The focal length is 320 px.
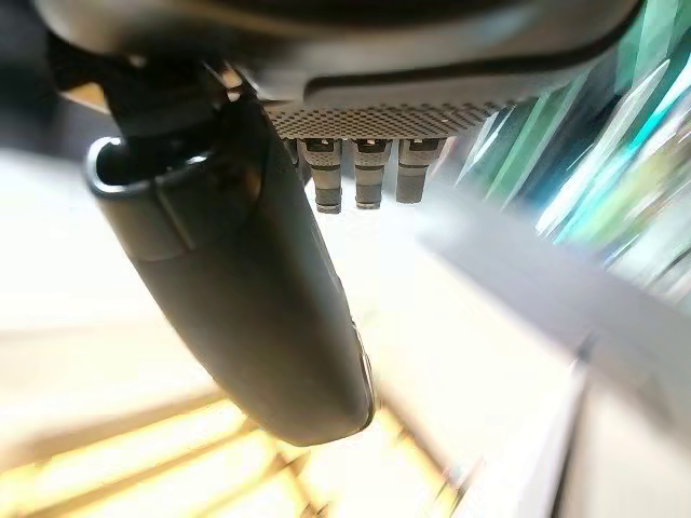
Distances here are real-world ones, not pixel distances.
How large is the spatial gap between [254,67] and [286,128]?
2.4 cm

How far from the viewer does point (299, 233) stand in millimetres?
67

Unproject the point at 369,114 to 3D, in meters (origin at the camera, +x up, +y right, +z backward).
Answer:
(0.036, 0.006, -0.076)

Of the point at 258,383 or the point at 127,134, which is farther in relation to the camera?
the point at 258,383

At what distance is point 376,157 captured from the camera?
0.505 ft

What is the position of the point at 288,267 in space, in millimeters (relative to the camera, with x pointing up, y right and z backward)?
(1, -11, -65)

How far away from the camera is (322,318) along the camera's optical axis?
0.253ft

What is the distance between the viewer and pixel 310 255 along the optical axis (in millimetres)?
71

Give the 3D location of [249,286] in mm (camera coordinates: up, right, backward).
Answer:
(-3, -18, -62)

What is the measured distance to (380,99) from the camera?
6.8cm

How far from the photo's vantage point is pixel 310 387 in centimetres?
8.3

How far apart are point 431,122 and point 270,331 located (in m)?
0.06

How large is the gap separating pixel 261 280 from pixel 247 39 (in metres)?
0.04

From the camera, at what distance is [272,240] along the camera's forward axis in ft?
0.20

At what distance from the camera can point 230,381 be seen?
7.7 cm

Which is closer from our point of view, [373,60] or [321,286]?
[373,60]

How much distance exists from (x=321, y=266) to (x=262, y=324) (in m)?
0.02

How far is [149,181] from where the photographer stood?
50 mm

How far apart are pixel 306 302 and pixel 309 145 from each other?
7.5 centimetres

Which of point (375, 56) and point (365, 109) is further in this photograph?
point (365, 109)

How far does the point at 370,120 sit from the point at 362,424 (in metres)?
0.09
